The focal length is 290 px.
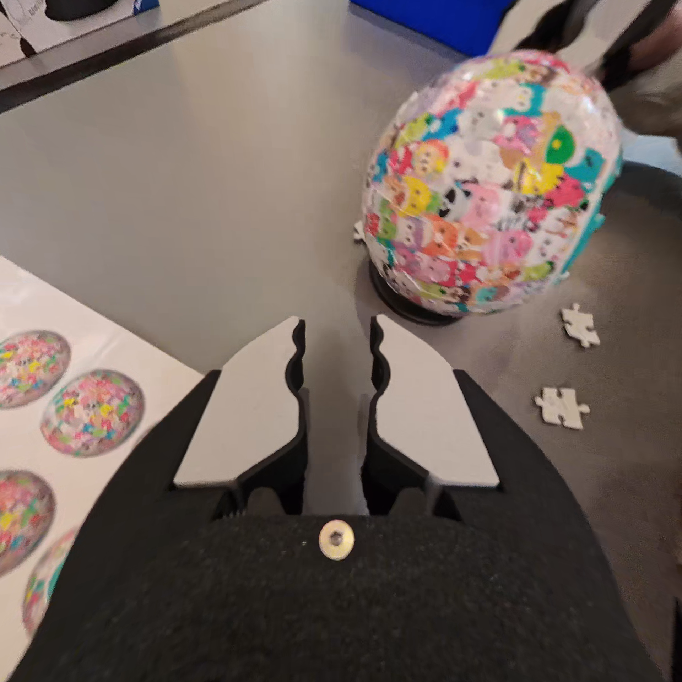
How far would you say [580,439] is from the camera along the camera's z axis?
0.660 ft

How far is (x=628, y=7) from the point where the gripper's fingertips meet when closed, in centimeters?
28.3

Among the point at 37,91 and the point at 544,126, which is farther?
the point at 37,91

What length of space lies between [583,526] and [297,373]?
8.2 cm

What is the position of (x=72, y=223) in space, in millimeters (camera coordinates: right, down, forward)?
(-189, -83, 202)

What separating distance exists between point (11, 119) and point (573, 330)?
481mm

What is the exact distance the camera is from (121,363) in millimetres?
170

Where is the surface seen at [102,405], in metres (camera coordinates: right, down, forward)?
(-0.134, 0.036, 0.161)

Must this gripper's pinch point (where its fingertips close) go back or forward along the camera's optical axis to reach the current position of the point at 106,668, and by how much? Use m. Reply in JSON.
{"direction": "back", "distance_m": 0.106}

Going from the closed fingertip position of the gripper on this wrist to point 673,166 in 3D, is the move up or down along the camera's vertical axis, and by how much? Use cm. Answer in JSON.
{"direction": "up", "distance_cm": 21.2}

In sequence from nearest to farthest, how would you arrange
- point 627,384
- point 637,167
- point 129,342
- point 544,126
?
point 544,126 → point 129,342 → point 627,384 → point 637,167

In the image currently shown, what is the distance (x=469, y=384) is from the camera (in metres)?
0.088

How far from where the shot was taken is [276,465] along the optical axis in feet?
0.220

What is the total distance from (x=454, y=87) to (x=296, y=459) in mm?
155

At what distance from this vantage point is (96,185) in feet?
0.710

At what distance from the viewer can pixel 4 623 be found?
0.123m

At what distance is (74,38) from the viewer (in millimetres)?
273

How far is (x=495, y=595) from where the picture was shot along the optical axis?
0.043 meters

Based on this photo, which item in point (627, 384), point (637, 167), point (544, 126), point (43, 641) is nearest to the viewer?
point (43, 641)

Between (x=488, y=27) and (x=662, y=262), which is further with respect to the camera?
(x=488, y=27)

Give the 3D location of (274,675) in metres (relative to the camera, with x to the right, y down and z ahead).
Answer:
(-0.009, 0.042, 0.036)

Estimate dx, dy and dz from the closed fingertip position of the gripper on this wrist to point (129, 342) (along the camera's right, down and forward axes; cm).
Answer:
(-12.8, 1.1, 3.2)

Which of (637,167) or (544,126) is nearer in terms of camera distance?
(544,126)

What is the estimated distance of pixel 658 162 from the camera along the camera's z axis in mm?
361

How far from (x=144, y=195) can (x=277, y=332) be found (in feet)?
0.653

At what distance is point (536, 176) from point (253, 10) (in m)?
0.445
